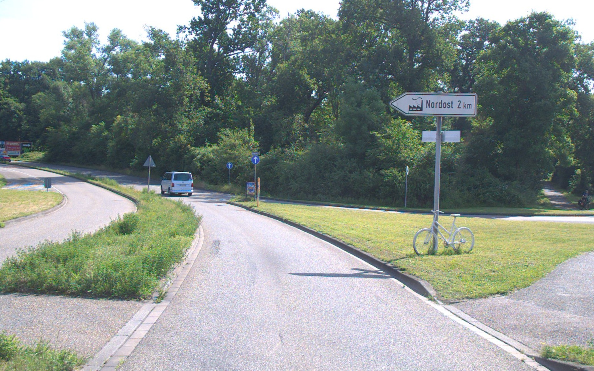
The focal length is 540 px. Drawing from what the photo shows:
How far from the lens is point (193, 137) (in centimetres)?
6639

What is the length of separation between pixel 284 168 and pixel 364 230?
94.2 ft

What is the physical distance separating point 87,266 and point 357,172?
3785cm

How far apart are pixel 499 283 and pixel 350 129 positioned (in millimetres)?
38900

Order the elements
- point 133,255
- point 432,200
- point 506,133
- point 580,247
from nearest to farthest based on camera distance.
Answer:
1. point 133,255
2. point 580,247
3. point 432,200
4. point 506,133

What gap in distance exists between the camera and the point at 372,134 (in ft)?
151

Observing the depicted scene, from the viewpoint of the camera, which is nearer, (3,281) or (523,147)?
(3,281)

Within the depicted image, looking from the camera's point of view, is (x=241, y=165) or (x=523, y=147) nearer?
(x=523, y=147)

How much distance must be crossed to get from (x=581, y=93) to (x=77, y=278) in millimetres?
53808

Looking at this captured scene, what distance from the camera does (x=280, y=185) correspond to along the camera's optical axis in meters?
50.0

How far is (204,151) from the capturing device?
6292 cm

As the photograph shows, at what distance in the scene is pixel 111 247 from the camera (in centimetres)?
1077

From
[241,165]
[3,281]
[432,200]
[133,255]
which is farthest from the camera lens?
[241,165]

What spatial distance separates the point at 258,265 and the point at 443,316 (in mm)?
5110

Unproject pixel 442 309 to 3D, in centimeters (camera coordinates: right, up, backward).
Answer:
(210, -170, -770)

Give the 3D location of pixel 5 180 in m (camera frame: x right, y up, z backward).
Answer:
(-35.20, 0.60, -65.09)

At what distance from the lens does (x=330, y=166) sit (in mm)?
46447

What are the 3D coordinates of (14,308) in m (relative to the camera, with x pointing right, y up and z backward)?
(-3.47, -1.44, -6.64)

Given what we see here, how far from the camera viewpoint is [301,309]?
7.51 m

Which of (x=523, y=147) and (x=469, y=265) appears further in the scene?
(x=523, y=147)

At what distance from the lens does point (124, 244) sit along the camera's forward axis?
1156cm

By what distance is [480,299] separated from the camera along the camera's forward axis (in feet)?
25.4

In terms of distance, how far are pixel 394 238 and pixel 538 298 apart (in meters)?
8.95
